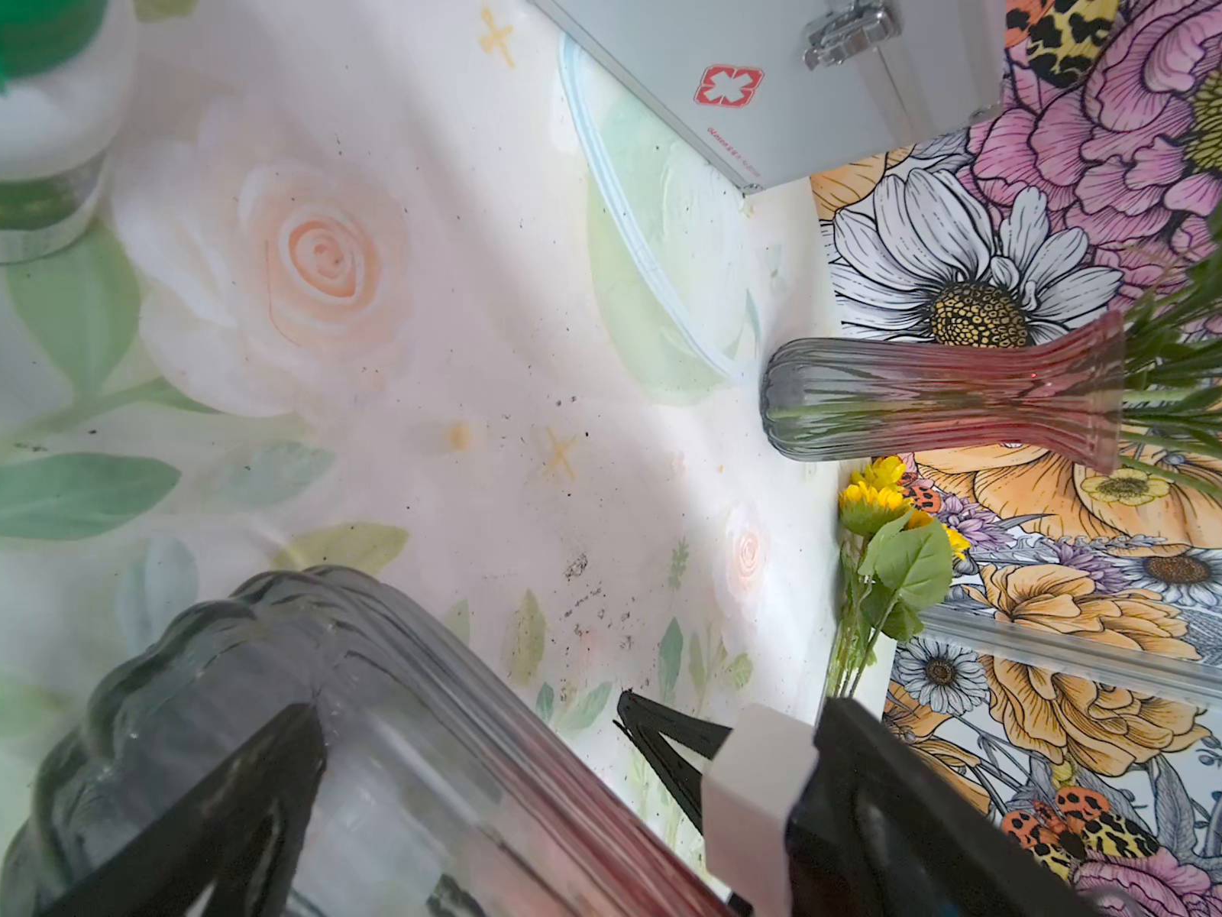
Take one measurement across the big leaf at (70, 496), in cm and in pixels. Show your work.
Real size ≈ 2.2 cm
Endpoints: (70, 453), (70, 539)
Size in pixels = 539 - 453 = 86 px
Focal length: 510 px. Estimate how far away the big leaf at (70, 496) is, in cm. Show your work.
Distance = focal length × real size / size in pixels = 510 × 2.2 / 86 = 13.0 cm
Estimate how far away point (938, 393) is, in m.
0.371
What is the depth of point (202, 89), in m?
0.156
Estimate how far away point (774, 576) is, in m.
0.478
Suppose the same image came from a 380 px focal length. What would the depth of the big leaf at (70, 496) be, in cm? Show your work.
Distance = focal length × real size / size in pixels = 380 × 2.2 / 86 = 9.7 cm
